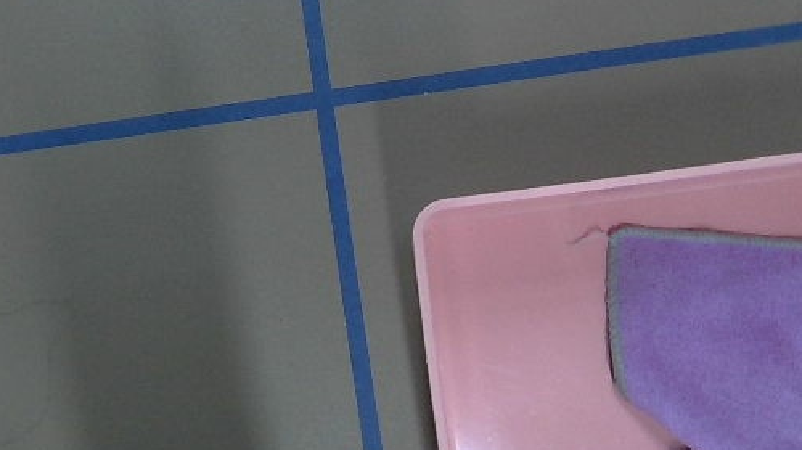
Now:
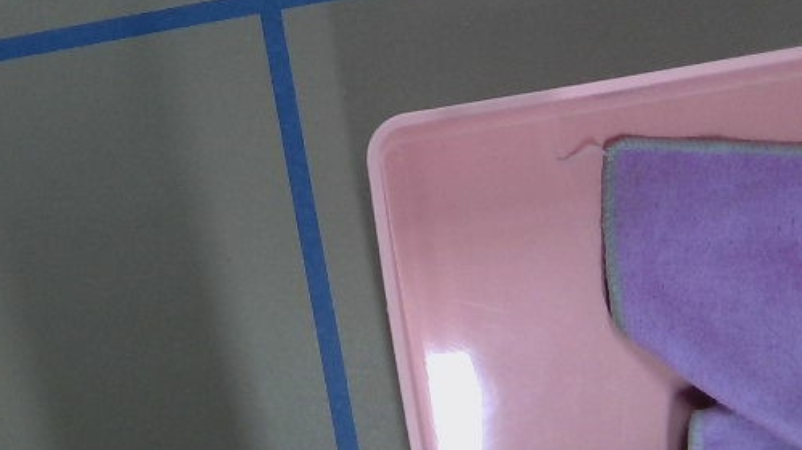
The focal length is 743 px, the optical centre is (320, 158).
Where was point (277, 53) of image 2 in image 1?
[329, 143]
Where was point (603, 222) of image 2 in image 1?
[607, 299]
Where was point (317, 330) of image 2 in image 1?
[356, 386]
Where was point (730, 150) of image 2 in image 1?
[716, 240]
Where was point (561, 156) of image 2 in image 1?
[571, 240]
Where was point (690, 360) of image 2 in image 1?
[683, 423]
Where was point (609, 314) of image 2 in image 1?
[613, 380]
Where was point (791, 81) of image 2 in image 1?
[768, 182]
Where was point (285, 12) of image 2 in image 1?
[337, 109]
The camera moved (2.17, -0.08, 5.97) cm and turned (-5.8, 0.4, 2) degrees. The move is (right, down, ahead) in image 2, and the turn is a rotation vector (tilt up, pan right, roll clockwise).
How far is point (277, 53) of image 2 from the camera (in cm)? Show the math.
Same point in image 1: (329, 143)
Lens distortion: small
Without the rotation = (329, 143) rotated by (5.8, -0.4, -2) degrees = (322, 67)
Parallax in x = 322 - 277 = 45 px
Pixels from centre = 322 - 320 = 2 px
Depth = (focal length * move right - pixels from centre * move ahead) / parallax = (743 * 2.17 - 2 * 5.97) / 45 = (1612.31 - 11.94) / 45 = 1600.37 / 45 = 35.6 cm
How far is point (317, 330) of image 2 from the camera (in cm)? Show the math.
Same point in image 1: (356, 386)
Lens distortion: small
Without the rotation = (356, 386) rotated by (5.8, -0.4, -2) degrees = (356, 305)
Parallax in x = 356 - 317 = 39 px
Pixels from centre = 356 - 320 = 36 px
Depth = (focal length * move right - pixels from centre * move ahead) / parallax = (743 * 2.17 - 36 * 5.97) / 39 = (1612.31 - 214.92) / 39 = 1397.39 / 39 = 35.8 cm
